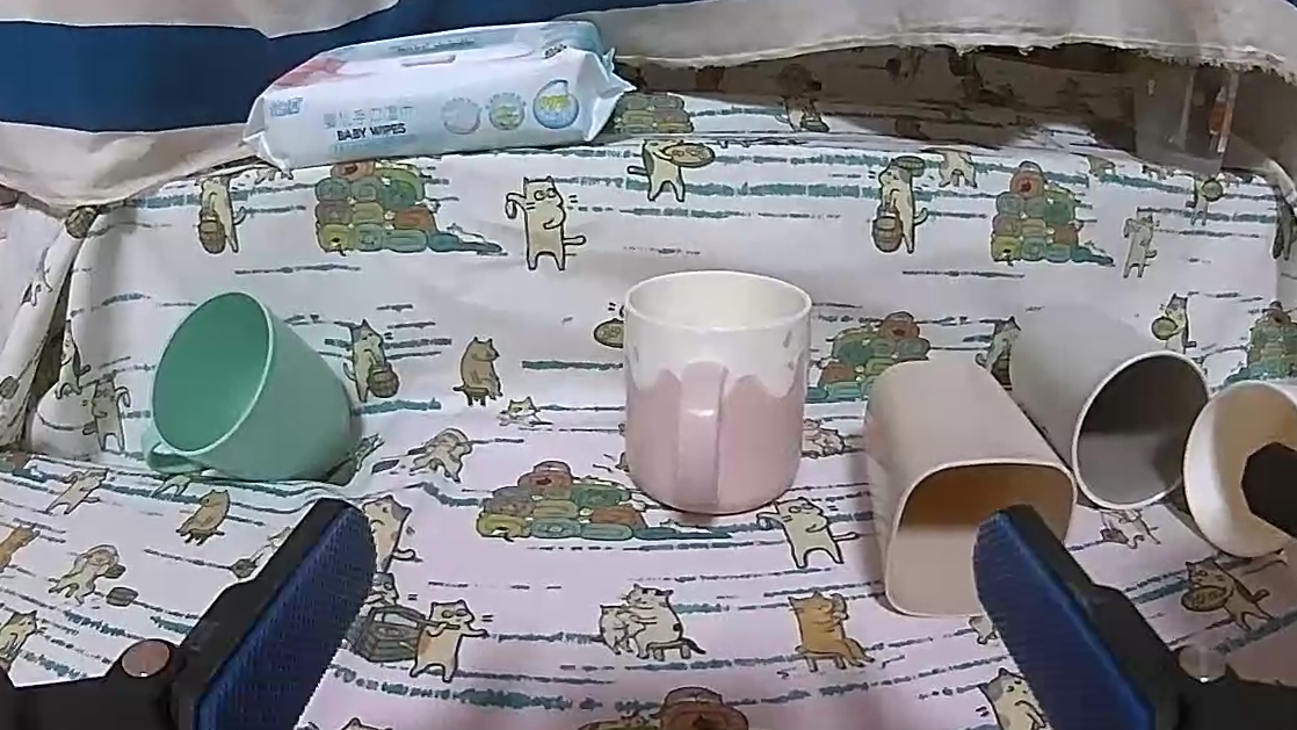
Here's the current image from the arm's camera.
If the beige cup @ (953, 448) were moved halfway toward the white mug @ (715, 348), would it then be right of the white mug @ (715, 348) in the camera's view?
a. yes b. no
=> a
If a spotlight sweeping sideways lit the beige cup @ (953, 448) first and then the green cup @ (269, 423), which way was it moving, left or right?
a. left b. right
=> a
In a mirror-image copy of this photo, is the white mug @ (715, 348) to the right or left of the green cup @ (269, 423)?
a. left b. right
=> a
